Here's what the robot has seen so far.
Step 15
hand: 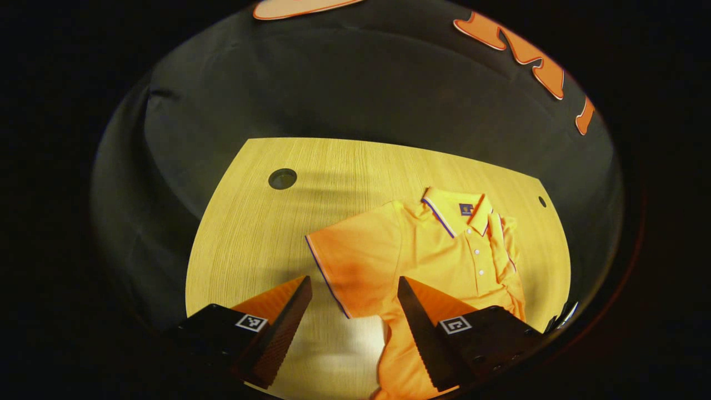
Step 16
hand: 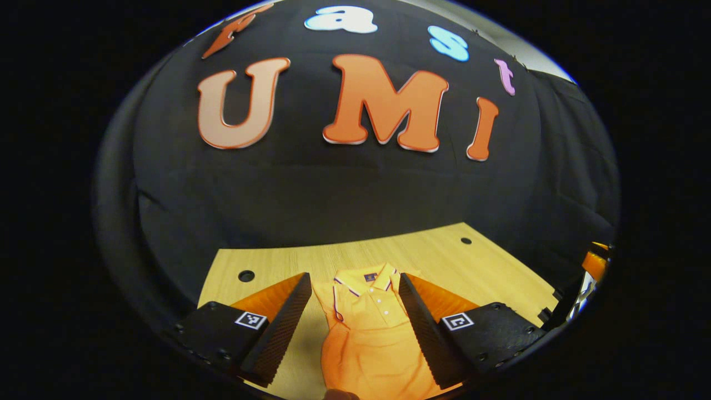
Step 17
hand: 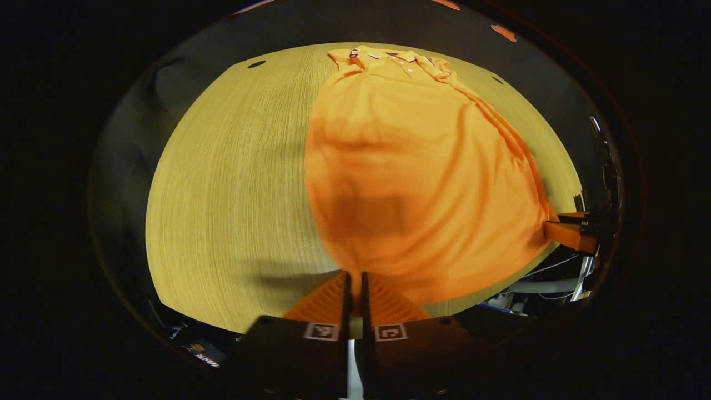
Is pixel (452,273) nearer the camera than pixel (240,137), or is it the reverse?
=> pixel (452,273)
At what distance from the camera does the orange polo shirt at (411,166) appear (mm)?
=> ~175 millimetres
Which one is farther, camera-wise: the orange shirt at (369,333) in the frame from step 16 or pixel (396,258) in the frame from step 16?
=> pixel (396,258) in the frame from step 16
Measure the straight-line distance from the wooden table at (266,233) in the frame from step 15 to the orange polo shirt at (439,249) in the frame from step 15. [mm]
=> ~283 millimetres
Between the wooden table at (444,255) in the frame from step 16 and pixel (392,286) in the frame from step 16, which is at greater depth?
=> the wooden table at (444,255) in the frame from step 16
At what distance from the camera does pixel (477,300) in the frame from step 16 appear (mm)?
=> ~355 millimetres
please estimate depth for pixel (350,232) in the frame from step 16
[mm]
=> ~643 millimetres
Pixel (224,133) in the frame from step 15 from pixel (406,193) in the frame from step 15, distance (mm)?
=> ~484 millimetres
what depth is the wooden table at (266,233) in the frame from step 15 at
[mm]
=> ~250 millimetres
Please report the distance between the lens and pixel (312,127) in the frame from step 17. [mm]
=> ~187 millimetres
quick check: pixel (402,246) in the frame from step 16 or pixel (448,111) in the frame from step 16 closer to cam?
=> pixel (448,111) in the frame from step 16
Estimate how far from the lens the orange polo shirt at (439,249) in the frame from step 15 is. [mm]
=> ~267 millimetres
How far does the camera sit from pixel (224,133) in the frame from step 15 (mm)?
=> ~339 millimetres
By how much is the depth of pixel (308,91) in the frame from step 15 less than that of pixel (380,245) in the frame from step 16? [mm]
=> 354 millimetres
